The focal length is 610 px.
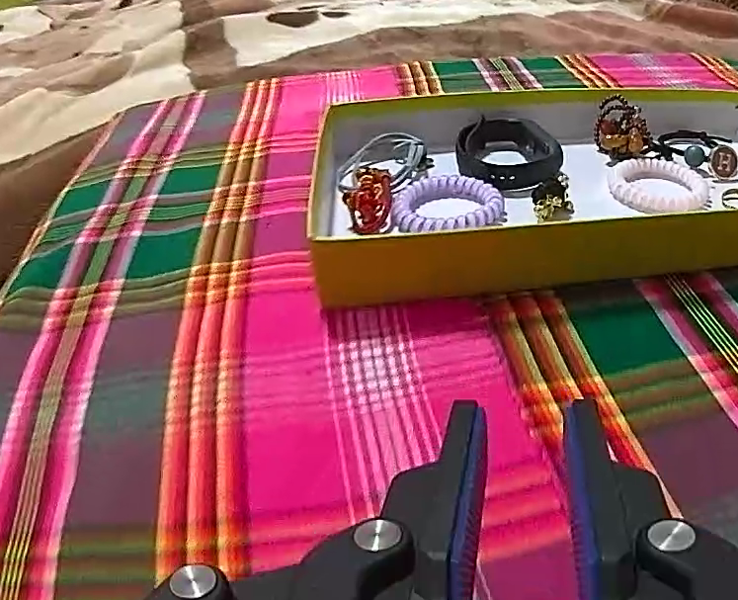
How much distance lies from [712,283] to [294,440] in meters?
0.19

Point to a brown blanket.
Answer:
(341, 5)

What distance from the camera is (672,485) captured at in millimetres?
167

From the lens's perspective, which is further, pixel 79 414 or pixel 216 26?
pixel 216 26

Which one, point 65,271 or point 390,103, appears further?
point 390,103

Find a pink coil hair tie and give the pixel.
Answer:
(659, 188)

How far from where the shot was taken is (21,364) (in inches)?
9.58

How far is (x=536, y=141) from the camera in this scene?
1.068ft

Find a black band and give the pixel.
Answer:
(509, 153)

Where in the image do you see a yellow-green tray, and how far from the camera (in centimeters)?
(588, 252), 23.7 centimeters

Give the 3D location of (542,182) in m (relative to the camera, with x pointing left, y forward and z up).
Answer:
(-0.092, 0.312, 0.063)

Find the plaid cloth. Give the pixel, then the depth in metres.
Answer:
[222, 361], 0.235 metres

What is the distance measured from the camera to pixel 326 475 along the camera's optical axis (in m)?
0.19

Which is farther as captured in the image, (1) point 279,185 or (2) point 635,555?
(1) point 279,185

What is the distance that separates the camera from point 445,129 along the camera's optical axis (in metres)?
0.35

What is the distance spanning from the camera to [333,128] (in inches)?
13.86

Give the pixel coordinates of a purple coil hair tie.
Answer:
(450, 203)

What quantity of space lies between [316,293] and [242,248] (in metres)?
0.06

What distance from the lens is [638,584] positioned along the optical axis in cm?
7.0

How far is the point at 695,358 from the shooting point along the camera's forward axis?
0.678 feet

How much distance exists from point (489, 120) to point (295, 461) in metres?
0.24

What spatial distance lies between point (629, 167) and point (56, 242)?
0.33 metres

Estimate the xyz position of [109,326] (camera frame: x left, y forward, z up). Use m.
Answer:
(0.119, 0.258, -0.013)
